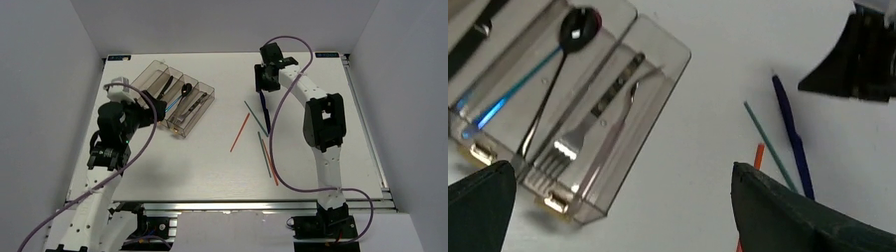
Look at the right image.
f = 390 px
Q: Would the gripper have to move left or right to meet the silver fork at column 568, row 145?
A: Left!
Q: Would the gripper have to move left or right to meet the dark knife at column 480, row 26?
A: Left!
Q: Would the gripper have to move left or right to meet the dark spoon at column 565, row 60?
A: Left!
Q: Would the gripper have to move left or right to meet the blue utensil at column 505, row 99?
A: Left!
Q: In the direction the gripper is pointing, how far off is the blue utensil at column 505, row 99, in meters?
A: Estimated 0.194 m.
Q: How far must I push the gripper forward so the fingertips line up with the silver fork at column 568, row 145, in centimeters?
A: 16.2 cm forward.
